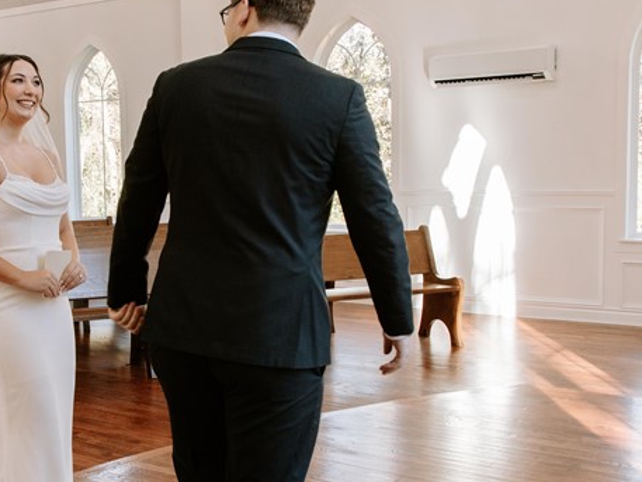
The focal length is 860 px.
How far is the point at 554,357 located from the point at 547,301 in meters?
1.76

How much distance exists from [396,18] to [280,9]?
6.74 m

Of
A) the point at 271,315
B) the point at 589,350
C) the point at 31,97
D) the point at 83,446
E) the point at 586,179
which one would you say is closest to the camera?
the point at 271,315

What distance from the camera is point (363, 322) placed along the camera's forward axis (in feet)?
24.9

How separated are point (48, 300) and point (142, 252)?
25.8 inches

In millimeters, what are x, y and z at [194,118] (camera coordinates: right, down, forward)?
(-267, -258, 1778)

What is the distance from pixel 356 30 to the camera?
875 centimetres

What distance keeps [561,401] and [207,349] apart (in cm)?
347

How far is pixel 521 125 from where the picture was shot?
25.7 feet

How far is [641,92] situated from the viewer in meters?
7.56

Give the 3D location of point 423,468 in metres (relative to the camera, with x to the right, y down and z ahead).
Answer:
(0.40, 0.93, 3.61)

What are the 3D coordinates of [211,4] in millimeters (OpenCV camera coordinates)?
(-1171, -2513, 9000)

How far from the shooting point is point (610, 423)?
438 cm

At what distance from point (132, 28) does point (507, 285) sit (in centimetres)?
520

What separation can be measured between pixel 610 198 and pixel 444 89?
1.72 metres

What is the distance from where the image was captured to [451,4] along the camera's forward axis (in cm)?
804

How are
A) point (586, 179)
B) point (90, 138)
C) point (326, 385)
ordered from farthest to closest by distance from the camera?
1. point (90, 138)
2. point (586, 179)
3. point (326, 385)

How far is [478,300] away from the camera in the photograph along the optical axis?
8.12 metres

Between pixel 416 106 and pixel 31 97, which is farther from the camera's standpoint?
pixel 416 106

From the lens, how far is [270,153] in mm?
1737

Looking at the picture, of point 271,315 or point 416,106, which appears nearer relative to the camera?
point 271,315

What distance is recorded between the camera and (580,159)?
7667 mm

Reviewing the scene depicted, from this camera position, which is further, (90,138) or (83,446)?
(90,138)
